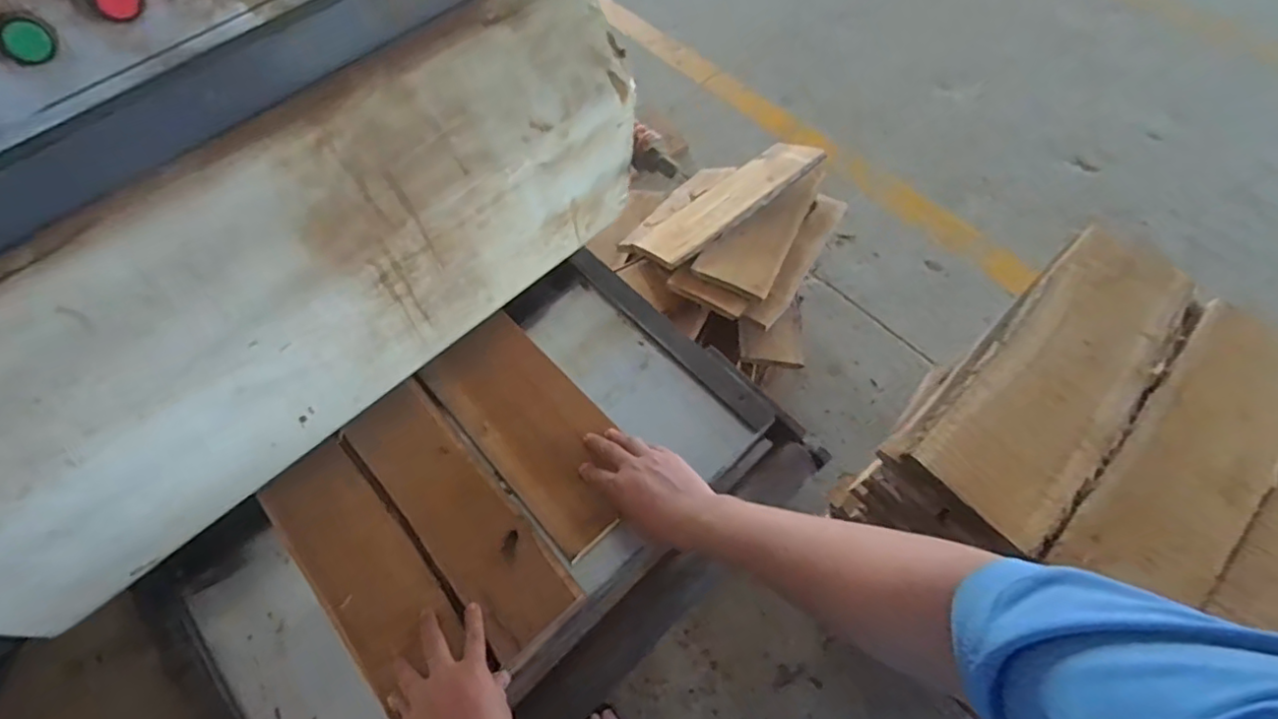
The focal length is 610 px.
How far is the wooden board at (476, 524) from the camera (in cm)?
68.9
